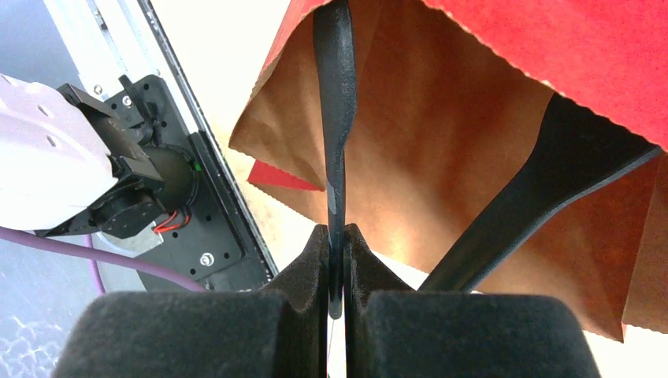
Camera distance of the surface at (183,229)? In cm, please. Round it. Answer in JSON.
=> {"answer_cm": 33}
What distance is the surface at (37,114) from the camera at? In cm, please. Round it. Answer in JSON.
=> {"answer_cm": 15}
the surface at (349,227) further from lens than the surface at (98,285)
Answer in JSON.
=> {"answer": false}
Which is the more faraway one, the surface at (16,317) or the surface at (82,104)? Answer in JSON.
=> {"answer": "surface at (16,317)"}
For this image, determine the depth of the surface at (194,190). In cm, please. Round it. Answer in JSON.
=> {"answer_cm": 32}
